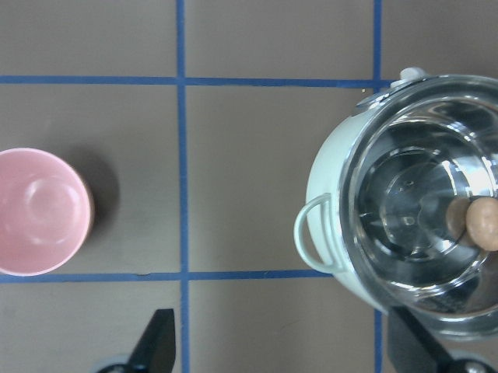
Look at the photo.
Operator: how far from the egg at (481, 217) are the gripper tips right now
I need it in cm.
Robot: 33.1
